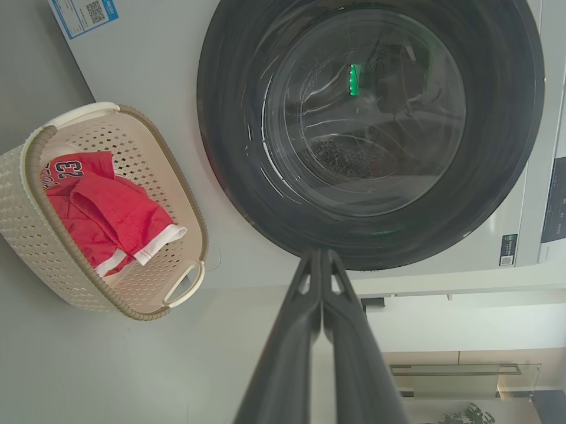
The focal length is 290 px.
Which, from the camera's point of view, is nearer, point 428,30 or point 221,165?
point 428,30

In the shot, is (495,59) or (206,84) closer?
(495,59)

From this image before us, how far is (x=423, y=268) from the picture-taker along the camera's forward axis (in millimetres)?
506

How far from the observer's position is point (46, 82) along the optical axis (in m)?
0.451

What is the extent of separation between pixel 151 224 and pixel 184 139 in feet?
0.498

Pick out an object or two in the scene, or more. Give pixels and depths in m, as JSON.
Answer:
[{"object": "door", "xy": [368, 129], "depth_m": 0.481}, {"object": "basket", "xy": [15, 206], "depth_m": 0.337}, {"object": "clothes", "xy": [109, 212], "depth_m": 0.402}]

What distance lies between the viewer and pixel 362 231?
490mm

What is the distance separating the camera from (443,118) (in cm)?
41.7

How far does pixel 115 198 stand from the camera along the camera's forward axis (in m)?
0.407

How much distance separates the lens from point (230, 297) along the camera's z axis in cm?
90.7

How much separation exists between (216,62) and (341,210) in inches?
11.88

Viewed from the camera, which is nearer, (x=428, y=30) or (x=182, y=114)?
(x=428, y=30)

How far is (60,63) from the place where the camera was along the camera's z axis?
1.550 feet

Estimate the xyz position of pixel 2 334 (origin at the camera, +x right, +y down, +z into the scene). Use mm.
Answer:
(-345, 151, 369)

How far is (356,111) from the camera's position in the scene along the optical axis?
0.476 m

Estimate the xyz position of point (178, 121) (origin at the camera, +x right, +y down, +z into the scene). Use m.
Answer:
(-0.166, -0.146, 0.494)

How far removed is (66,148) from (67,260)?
0.551 feet

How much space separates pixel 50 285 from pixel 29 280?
27mm
